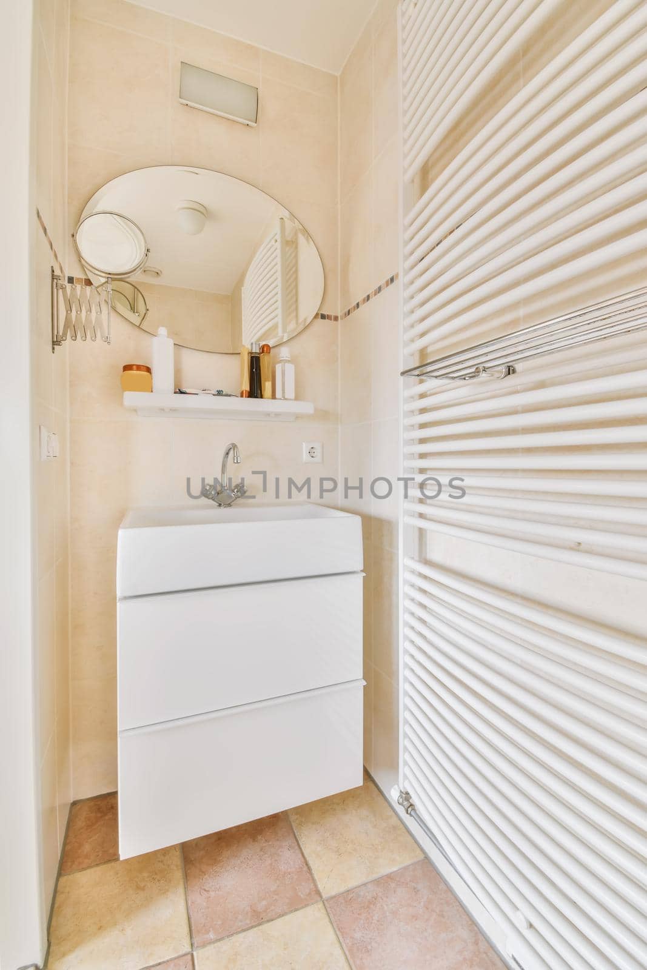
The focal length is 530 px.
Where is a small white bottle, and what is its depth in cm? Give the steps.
Position in the image: (163, 363)
Endpoints: (161, 327), (164, 393)
Span in the image = √((164 − 161)² + (393 − 327)²) = 66 px
Actual span ≈ 19.0 cm
Depth = focal length × actual span ÷ span in the image = 530 × 19.0 ÷ 66 = 152.6 cm
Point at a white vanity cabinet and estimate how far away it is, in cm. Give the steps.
Position in the image: (237, 672)
Endpoints: (193, 837), (278, 505)
Span in the image = √((278 − 193)² + (837 − 505)²) = 343 px
Actual span ≈ 83.5 cm
Depth = focal length × actual span ÷ span in the image = 530 × 83.5 ÷ 343 = 129.0 cm
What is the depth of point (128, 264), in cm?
155.9
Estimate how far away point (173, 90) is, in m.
1.613
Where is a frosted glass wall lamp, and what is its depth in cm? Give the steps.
Position in the image: (218, 94)
Endpoints: (179, 77), (257, 111)
Span in the image = √((257 − 179)² + (111 − 77)²) = 85 px
Actual span ≈ 26.3 cm
Depth = focal length × actual span ÷ span in the image = 530 × 26.3 ÷ 85 = 164.0 cm
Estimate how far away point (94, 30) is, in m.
1.528
